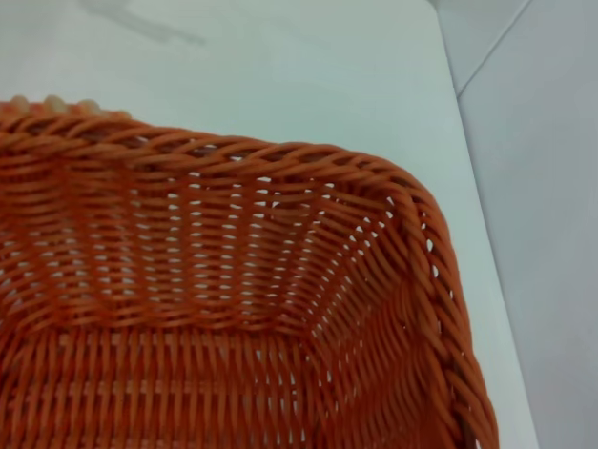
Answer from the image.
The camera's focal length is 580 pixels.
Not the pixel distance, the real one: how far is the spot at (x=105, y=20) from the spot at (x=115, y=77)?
around 0.057 meters
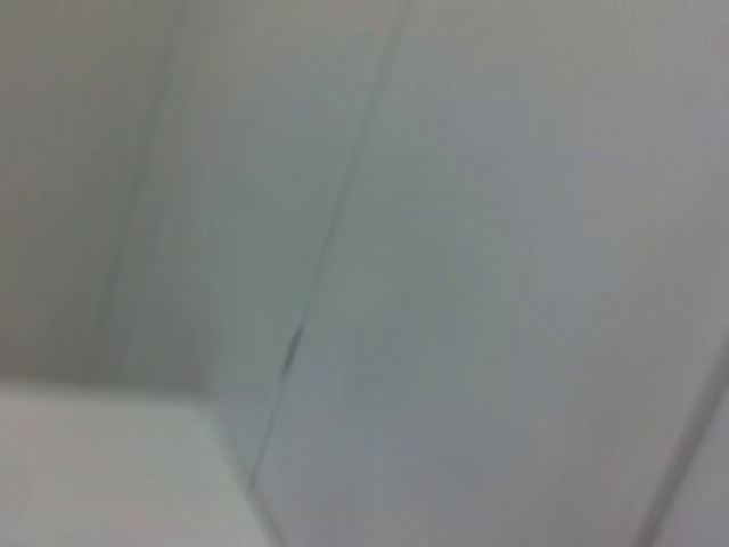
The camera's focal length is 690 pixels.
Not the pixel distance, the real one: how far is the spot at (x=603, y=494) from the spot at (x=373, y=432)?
around 0.192 meters
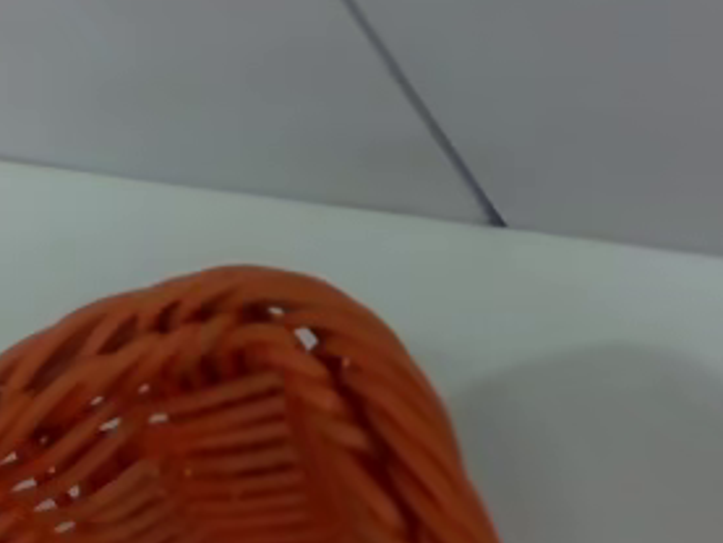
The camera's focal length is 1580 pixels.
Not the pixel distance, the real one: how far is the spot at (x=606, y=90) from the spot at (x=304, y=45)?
around 0.064 meters
